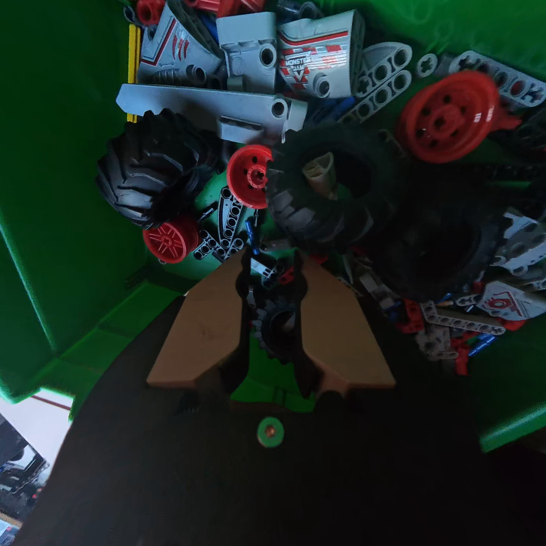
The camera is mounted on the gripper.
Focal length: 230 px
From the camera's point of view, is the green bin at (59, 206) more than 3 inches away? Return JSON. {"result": true}
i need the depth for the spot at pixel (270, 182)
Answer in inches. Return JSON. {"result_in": 3.5}
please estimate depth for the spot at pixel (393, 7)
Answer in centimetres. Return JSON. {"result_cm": 8.1}
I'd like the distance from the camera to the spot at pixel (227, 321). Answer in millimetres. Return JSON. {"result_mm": 83}
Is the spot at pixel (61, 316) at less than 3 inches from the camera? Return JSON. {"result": false}
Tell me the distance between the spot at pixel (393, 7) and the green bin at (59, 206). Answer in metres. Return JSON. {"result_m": 0.156}
